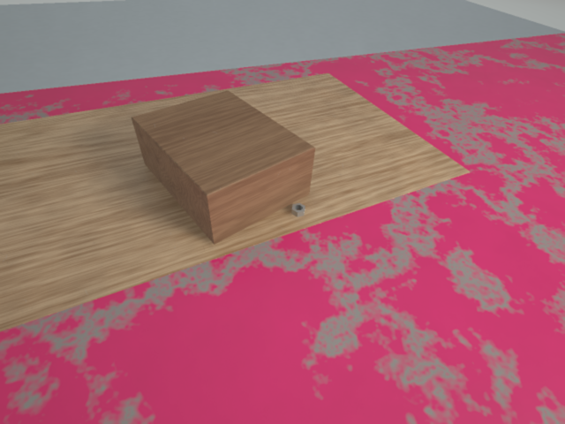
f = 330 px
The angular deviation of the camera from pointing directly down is 46°.
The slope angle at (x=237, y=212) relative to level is 90°.
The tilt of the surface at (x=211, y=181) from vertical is 90°.
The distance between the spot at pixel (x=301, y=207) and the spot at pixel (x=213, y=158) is 101 mm.
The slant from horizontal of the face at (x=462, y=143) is 0°.
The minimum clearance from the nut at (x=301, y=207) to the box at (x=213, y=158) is 6 mm.
